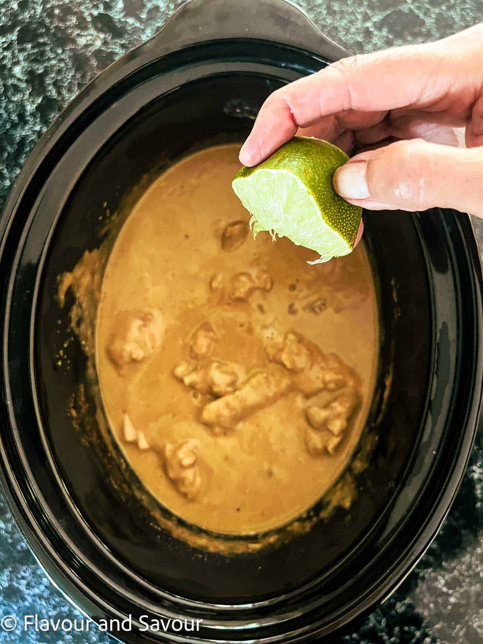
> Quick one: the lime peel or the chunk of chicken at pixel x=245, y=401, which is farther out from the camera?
the chunk of chicken
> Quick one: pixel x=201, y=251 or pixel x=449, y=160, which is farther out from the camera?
pixel x=201, y=251
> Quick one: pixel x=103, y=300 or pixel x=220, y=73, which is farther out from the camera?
pixel x=103, y=300
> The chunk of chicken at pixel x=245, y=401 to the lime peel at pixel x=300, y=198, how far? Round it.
0.15 metres
